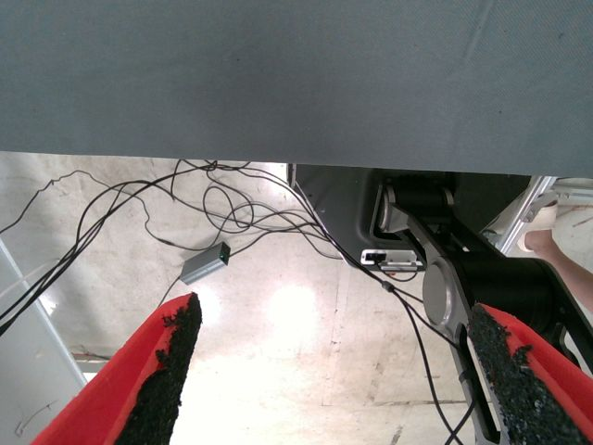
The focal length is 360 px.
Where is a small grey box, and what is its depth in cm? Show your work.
Position in the image: (213, 259)
Opposite edges: (180, 275), (230, 250)
Size in pixels = √((230 − 180)² + (275 − 250)²) = 56 px
True size ≈ 22.7 cm
Distance = focal length × true size / size in pixels = 360 × 22.7 / 56 = 145.9 cm
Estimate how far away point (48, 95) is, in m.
0.199
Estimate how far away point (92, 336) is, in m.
1.810
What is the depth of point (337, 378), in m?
2.110
